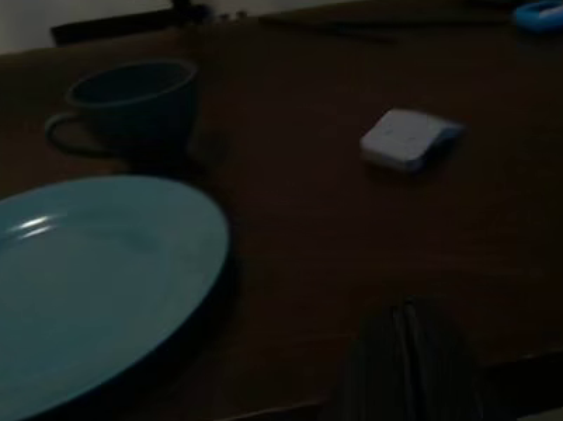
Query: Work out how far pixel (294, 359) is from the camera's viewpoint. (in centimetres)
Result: Looks like 24.6 cm.
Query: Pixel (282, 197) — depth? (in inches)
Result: I'd estimate 14.9 in.
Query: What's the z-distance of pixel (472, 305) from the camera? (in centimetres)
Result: Pixel (472, 305) sits about 25.7 cm away.
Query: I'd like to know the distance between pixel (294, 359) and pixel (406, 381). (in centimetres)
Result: approx 17.5 cm
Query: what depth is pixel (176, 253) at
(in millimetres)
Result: The camera is 327 mm from pixel (176, 253).
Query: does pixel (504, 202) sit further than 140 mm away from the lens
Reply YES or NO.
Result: YES.
